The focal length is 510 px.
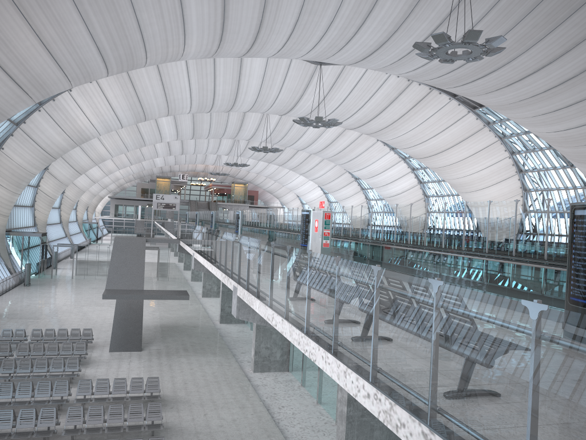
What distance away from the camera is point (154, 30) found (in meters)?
24.9

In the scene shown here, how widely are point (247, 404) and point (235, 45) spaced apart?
779 inches

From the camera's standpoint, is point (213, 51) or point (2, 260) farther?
point (2, 260)

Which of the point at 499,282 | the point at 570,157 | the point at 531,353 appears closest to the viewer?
the point at 531,353

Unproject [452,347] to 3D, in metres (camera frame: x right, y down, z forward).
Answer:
(1.07, 0.86, 3.41)

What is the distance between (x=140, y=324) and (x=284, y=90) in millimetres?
25804

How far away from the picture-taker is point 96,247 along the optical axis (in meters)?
47.3

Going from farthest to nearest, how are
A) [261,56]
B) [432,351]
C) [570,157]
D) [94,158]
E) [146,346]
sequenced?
[94,158]
[570,157]
[261,56]
[146,346]
[432,351]

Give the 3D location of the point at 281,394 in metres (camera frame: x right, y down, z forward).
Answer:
(-0.44, 6.53, 19.03)

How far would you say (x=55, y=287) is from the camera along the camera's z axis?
4126 cm

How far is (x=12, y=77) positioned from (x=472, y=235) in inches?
850

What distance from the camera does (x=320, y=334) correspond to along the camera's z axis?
19.4ft

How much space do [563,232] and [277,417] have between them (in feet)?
35.3

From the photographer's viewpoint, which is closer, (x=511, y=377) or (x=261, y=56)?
(x=511, y=377)

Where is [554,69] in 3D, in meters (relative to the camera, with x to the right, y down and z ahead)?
(15.70, -9.06, 30.49)

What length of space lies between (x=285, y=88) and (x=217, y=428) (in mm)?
33613

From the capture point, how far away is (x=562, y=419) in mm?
2504

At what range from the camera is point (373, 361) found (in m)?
4.53

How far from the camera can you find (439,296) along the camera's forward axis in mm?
3587

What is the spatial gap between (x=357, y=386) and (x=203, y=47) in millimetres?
26516

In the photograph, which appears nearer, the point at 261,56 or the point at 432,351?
the point at 432,351

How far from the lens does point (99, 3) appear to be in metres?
22.2

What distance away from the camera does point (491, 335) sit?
3.04 meters
